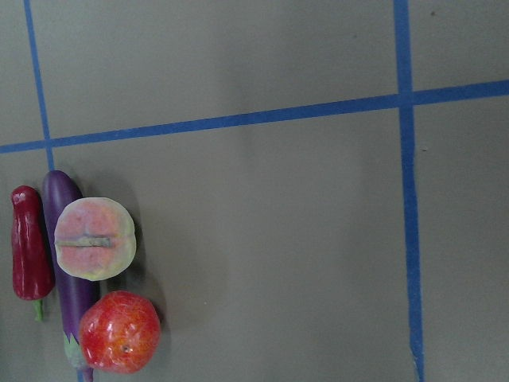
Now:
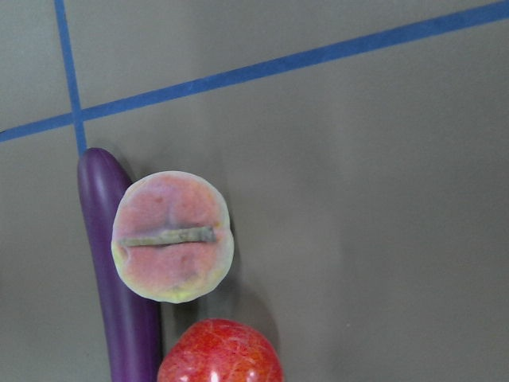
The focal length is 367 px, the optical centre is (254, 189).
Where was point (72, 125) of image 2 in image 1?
[44, 149]
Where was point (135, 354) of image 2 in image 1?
[76, 308]
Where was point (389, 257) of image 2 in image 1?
[228, 263]
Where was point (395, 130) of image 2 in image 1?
[233, 182]
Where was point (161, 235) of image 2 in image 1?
[79, 240]
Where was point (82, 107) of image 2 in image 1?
[51, 137]
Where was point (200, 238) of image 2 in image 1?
[101, 244]
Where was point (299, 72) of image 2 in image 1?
[180, 136]
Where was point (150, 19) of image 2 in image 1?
[93, 84]
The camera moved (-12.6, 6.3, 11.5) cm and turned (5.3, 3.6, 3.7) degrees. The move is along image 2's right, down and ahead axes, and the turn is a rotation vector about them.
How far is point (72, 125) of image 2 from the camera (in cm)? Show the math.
Same point in image 1: (44, 149)
Lens distortion: small
With the camera's turn undone = (44, 149) rotated by (-5.3, -3.6, -3.7) degrees = (12, 197)
Disparity in y = 197 - 125 = 72 px
Pixels from centre = 197 - 189 = 8 px
Depth = (focal length * move down - pixels from centre * move ahead) / disparity = (367 * 6.3 - 8 * 11.5) / 72 = (2312.1 - 92) / 72 = 2220.1 / 72 = 30.8 cm
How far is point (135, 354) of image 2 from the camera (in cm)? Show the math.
Same point in image 1: (76, 308)
Lens distortion: small
With the camera's turn undone = (76, 308) rotated by (-5.3, -3.6, -3.7) degrees = (49, 365)
Disparity in x = 49 - 135 = -86 px
Pixels from centre = 49 - 254 = -205 px
Depth = (focal length * move right - pixels from centre * move ahead) / disparity = (367 * (-12.6) - (-205) * 11.5) / (-86) = (-4624.2 - (-2357.5)) / (-86) = -2266.7 / (-86) = 26.4 cm
